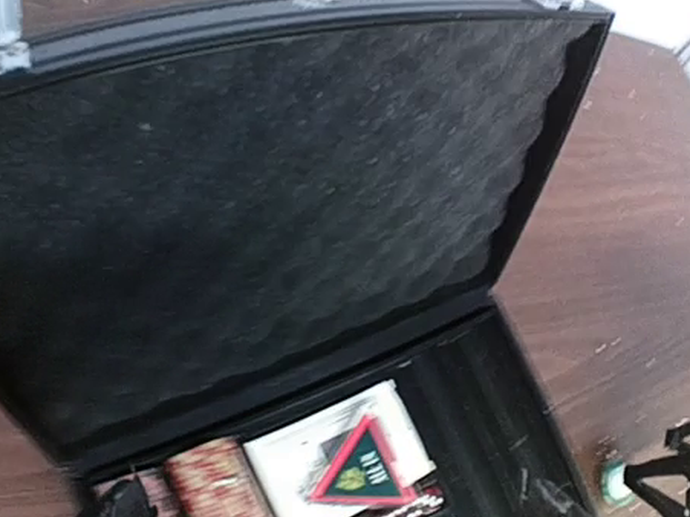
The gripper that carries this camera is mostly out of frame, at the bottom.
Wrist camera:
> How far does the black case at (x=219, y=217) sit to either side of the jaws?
1.7 inches left
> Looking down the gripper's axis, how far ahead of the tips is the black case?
4.5 inches
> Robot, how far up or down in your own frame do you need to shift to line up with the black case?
0.7 inches up
